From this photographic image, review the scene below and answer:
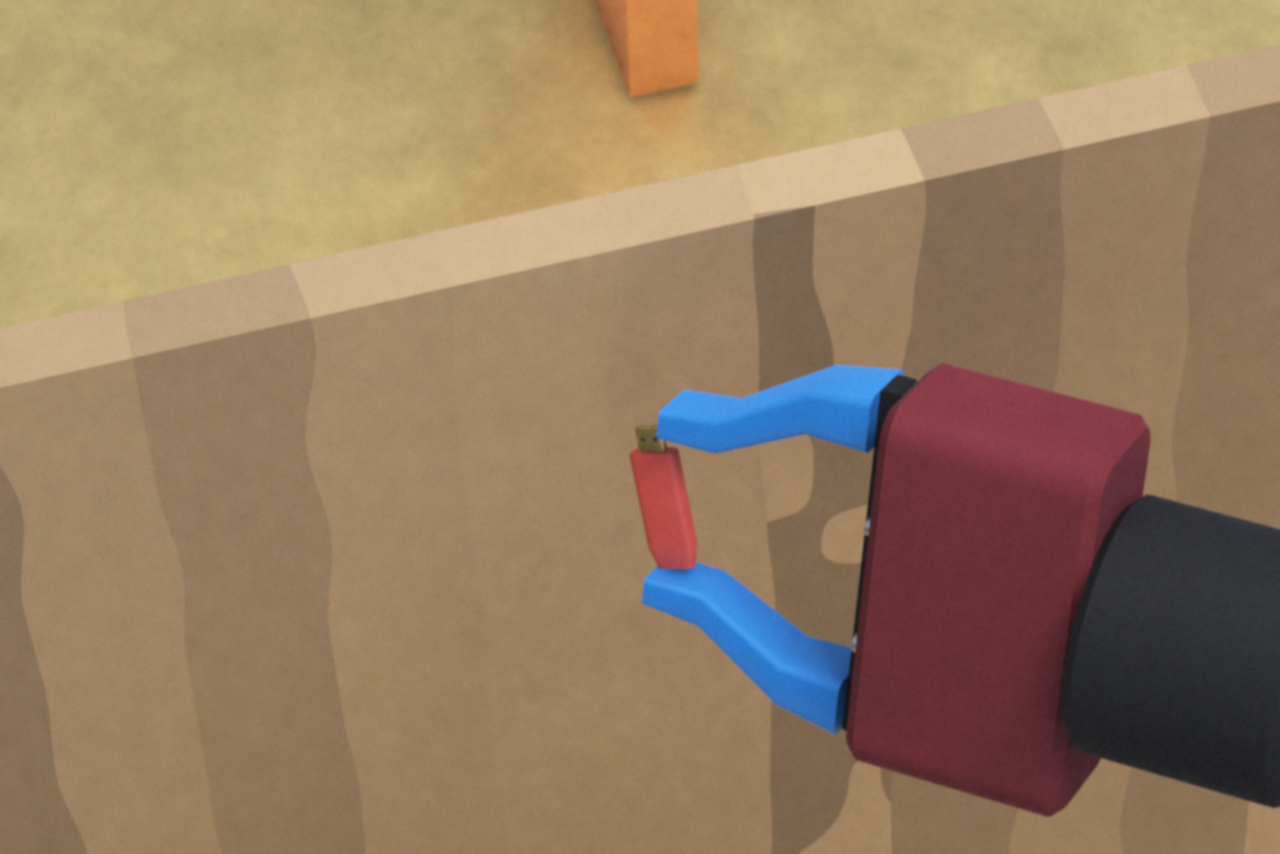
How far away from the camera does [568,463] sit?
1247 mm

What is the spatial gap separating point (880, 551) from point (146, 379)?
20.4 cm

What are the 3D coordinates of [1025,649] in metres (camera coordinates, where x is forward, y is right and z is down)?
(1.113, 0.098, 0.056)

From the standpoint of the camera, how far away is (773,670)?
1.162m

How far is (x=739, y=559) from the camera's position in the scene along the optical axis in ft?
4.284

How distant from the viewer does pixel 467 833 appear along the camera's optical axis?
1.380 metres

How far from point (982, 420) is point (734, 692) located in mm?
274

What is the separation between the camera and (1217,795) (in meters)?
1.485

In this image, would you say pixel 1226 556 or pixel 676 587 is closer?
pixel 1226 556

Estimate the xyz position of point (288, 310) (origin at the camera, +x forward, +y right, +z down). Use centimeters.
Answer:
(117.0, -9.4, -3.1)

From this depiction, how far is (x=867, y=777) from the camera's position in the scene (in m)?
1.417

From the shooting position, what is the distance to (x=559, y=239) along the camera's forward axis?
3.883 feet

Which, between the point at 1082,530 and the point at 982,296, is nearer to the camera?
the point at 1082,530

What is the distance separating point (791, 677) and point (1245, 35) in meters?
1.511

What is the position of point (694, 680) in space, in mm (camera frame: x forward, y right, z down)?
(1348, 17, 78)

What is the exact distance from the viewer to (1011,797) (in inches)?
44.58

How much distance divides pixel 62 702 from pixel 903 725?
0.270 meters

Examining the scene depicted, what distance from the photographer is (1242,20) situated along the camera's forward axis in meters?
2.614

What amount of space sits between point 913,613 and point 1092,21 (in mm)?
1534

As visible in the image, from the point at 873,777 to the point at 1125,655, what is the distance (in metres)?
0.337
